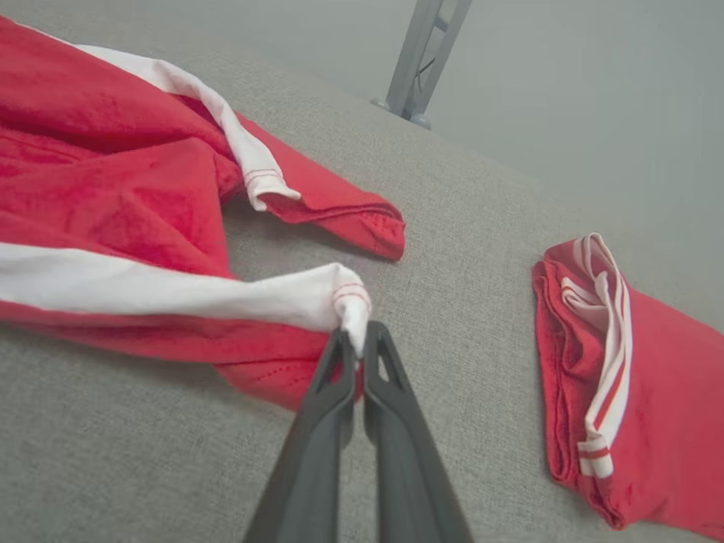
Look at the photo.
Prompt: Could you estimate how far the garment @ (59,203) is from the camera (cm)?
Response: The range from the camera to the garment @ (59,203) is 16.7 cm.

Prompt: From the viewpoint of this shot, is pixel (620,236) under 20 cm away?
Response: No.

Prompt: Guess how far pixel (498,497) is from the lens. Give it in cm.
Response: Pixel (498,497) appears at a camera distance of 16.3 cm.

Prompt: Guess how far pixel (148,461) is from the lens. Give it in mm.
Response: The camera sees pixel (148,461) at a depth of 139 mm.

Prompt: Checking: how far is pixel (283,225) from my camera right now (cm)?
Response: The range from the camera to pixel (283,225) is 22.4 cm.

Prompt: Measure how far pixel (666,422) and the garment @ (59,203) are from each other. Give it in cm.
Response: The estimated distance from the garment @ (59,203) to pixel (666,422) is 31.7 cm.

